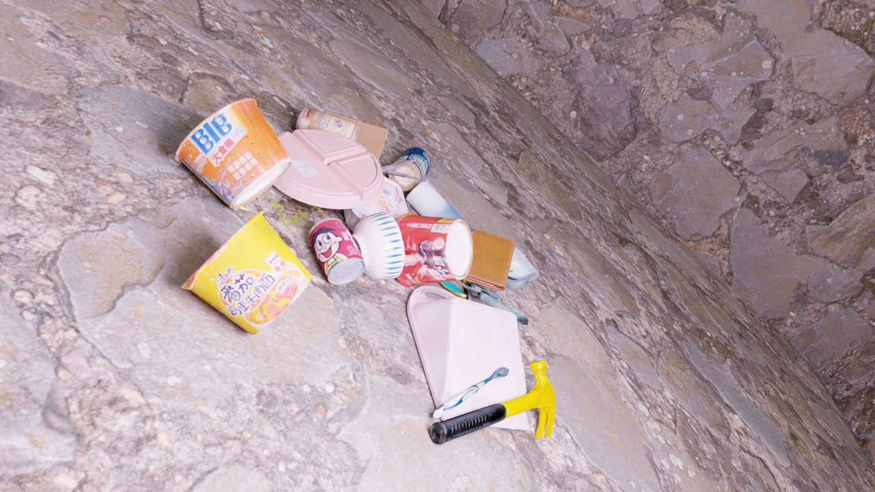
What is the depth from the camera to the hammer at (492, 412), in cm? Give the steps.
Opposite edges: (431, 426), (554, 418)
True size across the view ≈ 19.9 cm
Apparent size = √((554 - 431)² + (426 - 418)²) = 123 px
Focal length ≈ 630 px
Depth = focal length · true size / apparent size = 630 · 19.9 / 123 = 101.9 cm
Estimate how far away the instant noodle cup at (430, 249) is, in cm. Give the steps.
Opposite edges: (403, 249), (472, 249)
True size across the view ≈ 12.5 cm
Apparent size = 472 - 403 = 69 px
Depth = focal length · true size / apparent size = 630 · 12.5 / 69 = 114.1 cm
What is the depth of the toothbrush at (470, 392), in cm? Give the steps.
Opposite edges: (432, 417), (508, 369)
True size across the view ≈ 14.3 cm
Apparent size = √((508 - 432)² + (417 - 369)²) = 90 px
Depth = focal length · true size / apparent size = 630 · 14.3 / 90 = 100.1 cm
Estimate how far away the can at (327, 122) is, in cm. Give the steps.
Opposite edges: (297, 116), (358, 129)
True size across the view ≈ 12.6 cm
Apparent size = √((358 - 297)² + (129 - 116)²) = 62 px
Depth = focal length · true size / apparent size = 630 · 12.6 / 62 = 128.0 cm
